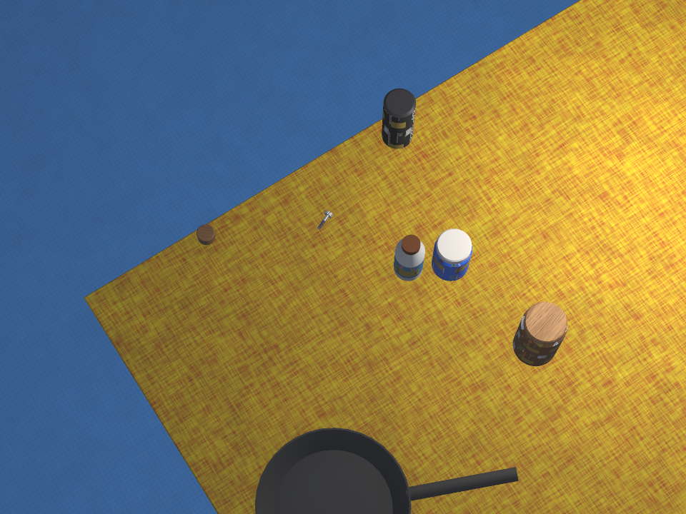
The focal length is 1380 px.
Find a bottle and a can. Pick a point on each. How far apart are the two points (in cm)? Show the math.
Bottle: at (409, 258), depth: about 219.3 cm
Can: at (398, 118), depth: about 223.7 cm
Gap across the image: about 22.8 cm
Depth gap = 223.7 - 219.3 = 4.4 cm
Straight-line distance = sqrt(gap across the image^2 + depth gap^2) = sqrt(22.8^2 + 4.4^2) = 23.2 cm
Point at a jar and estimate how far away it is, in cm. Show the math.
Position in the image: (539, 333)
Edge pixels: (519, 323), (560, 343)
Size in the image = sqrt((560 - 519)^2 + (343 - 323)^2) = 46 px
Actual size: about 6.9 cm
Depth = focal length * actual size / size in the image = 1380 * 6.9 / 46 = 207.0 cm
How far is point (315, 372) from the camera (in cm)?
223.1
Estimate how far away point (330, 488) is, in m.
2.165
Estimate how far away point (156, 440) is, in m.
3.071
